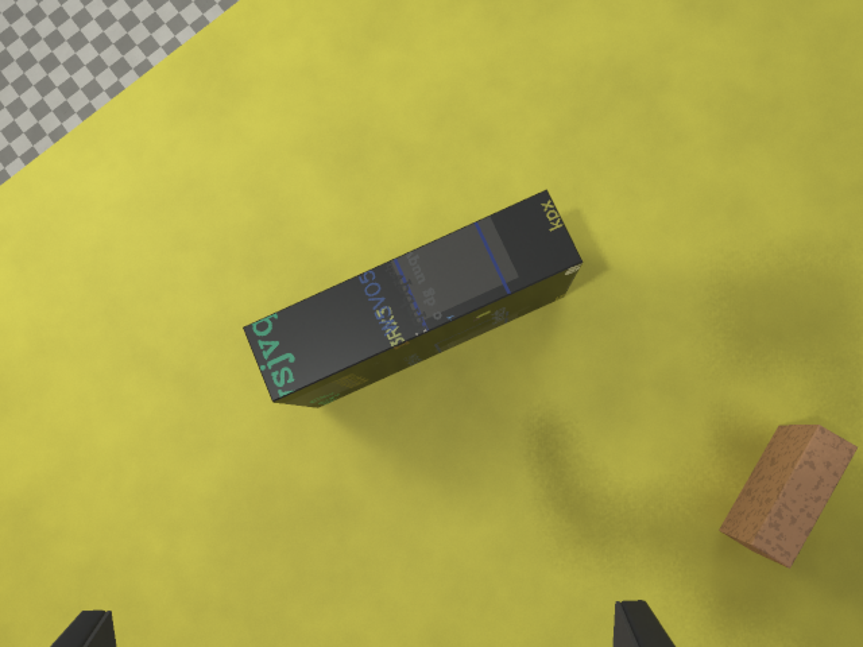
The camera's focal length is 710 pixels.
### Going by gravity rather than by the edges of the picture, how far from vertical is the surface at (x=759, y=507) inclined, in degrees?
0

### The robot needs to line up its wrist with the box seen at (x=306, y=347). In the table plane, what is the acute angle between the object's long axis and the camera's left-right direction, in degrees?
24

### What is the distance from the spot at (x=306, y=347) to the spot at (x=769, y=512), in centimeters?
25.1

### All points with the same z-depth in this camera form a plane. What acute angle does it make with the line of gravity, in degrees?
80

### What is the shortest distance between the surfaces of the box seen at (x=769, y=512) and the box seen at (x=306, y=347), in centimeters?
14.7

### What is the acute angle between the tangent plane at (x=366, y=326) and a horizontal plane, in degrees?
0

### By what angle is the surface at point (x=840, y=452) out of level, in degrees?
0

